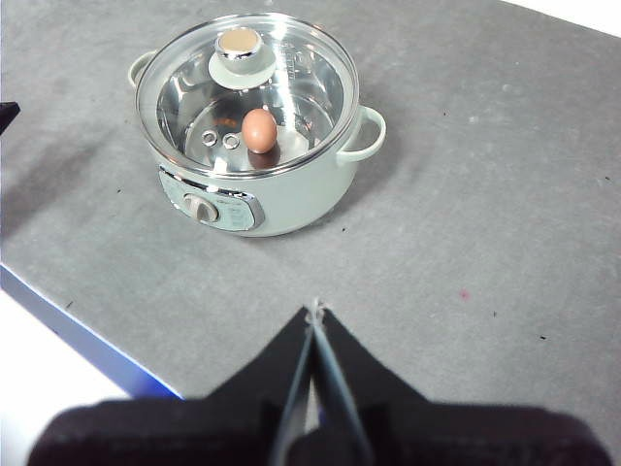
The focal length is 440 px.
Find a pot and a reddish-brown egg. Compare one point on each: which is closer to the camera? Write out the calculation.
Pot: at (254, 185), depth ≈ 42.6 cm
Reddish-brown egg: at (259, 129), depth ≈ 49.6 cm
Comparison: 42.6 < 49.6
Closer to the camera: pot
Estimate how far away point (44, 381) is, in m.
0.460
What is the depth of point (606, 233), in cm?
52.1
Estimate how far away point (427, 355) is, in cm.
46.1
